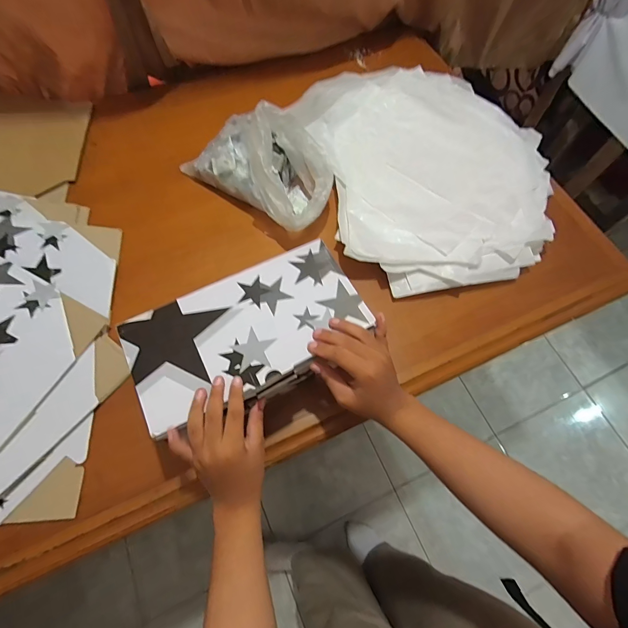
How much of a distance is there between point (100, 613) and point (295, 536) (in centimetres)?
58.4

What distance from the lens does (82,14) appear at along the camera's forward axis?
61.0 cm

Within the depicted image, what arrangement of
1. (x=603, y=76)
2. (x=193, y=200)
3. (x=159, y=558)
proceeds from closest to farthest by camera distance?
(x=193, y=200) < (x=603, y=76) < (x=159, y=558)

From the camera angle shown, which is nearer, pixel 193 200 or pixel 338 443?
pixel 193 200

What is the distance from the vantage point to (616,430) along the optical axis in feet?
4.069

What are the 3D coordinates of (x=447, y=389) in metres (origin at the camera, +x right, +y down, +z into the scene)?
(0.478, 0.272, 1.256)

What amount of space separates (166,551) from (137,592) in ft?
0.419

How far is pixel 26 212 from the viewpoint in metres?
0.557

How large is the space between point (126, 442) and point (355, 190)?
20.56 inches

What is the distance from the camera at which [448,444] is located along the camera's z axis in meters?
0.378

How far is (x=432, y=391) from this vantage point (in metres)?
1.232

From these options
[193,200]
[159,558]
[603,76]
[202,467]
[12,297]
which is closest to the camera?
[202,467]

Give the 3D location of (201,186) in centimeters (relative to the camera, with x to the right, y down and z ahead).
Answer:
(-20.2, -22.8, 62.9)

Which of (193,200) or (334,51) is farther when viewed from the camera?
(334,51)

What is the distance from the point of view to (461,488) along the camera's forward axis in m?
0.363

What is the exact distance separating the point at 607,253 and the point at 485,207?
0.219 m

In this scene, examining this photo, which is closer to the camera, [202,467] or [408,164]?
[202,467]

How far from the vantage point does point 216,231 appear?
1.993ft

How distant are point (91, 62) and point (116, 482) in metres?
0.759

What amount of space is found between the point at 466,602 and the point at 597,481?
95.7 cm

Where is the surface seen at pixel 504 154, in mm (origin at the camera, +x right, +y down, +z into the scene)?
(347, -290, 639)

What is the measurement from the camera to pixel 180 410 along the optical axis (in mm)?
378

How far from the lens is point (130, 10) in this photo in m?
0.588
